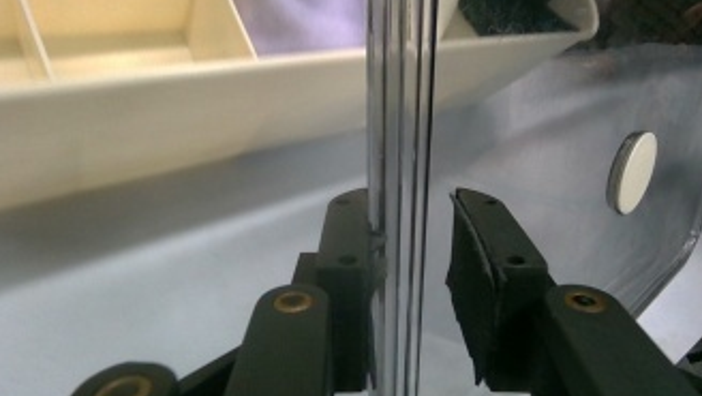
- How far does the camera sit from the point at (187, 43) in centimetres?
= 19.7
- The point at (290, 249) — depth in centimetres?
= 19.0
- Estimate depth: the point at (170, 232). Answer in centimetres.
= 17.0
